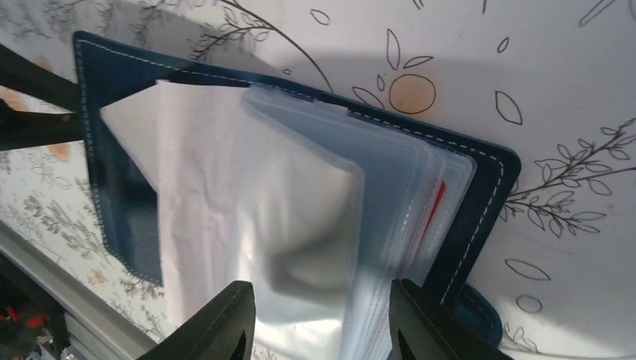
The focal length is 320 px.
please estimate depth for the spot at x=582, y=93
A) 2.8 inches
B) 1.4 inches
A

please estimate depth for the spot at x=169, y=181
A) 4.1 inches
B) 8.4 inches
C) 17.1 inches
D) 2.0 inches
A

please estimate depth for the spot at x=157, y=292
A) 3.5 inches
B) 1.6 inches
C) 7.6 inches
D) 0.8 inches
C

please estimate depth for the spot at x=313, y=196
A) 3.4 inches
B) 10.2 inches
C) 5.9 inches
A

